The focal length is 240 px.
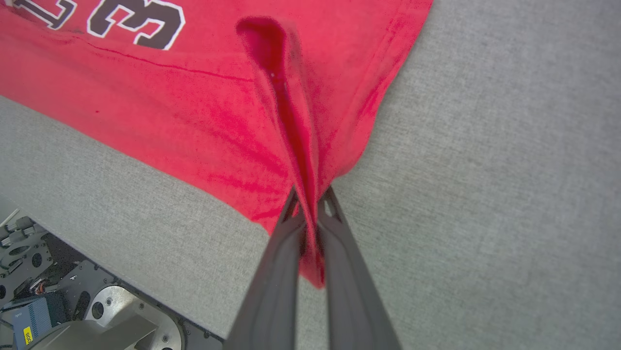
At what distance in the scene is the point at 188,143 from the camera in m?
0.148

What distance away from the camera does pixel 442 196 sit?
0.433ft

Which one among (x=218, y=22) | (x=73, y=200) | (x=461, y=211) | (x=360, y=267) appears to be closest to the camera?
(x=360, y=267)

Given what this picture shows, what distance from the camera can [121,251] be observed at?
6.74 inches

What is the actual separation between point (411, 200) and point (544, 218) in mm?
73

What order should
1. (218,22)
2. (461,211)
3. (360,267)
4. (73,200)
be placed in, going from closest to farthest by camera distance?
(360,267), (461,211), (218,22), (73,200)

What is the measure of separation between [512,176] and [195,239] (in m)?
0.194

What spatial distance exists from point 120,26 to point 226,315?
0.696 ft

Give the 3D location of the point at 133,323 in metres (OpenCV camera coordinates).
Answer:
(-0.273, 0.235, 0.354)

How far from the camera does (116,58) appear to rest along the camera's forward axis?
0.513 feet

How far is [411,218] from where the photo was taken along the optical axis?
0.439 feet

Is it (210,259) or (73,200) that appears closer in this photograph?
(210,259)

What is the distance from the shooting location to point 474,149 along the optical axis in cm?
13.1

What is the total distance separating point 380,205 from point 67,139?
0.233 meters

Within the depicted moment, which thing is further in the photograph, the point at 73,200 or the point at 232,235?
the point at 73,200

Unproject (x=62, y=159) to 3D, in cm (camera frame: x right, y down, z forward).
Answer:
(-18.9, -1.0, 17.4)

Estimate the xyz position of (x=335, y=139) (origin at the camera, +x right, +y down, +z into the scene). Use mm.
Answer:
(14, -18, 130)

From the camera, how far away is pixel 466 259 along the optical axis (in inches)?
5.10

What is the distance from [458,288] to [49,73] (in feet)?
1.025

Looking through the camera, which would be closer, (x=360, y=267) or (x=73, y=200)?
(x=360, y=267)

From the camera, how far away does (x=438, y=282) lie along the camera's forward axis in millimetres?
131

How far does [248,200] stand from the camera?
0.145 meters
